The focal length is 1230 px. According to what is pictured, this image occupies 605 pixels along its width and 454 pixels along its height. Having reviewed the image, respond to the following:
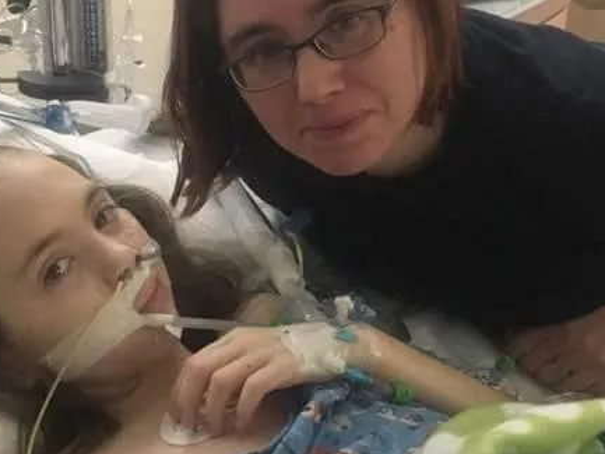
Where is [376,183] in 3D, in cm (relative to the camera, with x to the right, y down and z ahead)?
(8, -5, 138)

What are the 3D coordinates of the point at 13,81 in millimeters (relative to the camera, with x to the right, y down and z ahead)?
(-468, -235, 1982)

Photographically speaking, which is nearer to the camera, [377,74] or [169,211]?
[377,74]

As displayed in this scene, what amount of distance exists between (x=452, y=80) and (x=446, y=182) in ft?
0.39

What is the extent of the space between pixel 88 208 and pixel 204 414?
0.24m

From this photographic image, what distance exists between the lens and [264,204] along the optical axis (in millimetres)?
1532

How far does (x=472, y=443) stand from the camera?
93 centimetres

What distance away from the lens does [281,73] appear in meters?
1.20

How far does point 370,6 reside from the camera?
1.19 metres

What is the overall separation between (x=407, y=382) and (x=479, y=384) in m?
0.11

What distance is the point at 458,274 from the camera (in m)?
1.44

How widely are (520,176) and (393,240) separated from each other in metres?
0.19

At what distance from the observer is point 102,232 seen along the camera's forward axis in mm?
1237

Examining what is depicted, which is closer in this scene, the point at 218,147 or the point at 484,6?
the point at 218,147

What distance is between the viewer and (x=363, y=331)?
1252mm

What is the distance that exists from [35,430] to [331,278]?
1.53ft

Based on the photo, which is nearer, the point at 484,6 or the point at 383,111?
the point at 383,111

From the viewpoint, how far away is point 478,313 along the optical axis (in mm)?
1463

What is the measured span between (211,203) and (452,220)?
305 mm

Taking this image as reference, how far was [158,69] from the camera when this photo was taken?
2.85 meters

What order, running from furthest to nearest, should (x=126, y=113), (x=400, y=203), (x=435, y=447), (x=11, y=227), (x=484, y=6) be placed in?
(x=484, y=6), (x=126, y=113), (x=400, y=203), (x=11, y=227), (x=435, y=447)

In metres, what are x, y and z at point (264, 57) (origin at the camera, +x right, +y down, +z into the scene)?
(-0.04, -0.16, 1.20)

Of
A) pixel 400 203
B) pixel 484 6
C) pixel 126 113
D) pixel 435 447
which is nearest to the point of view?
pixel 435 447
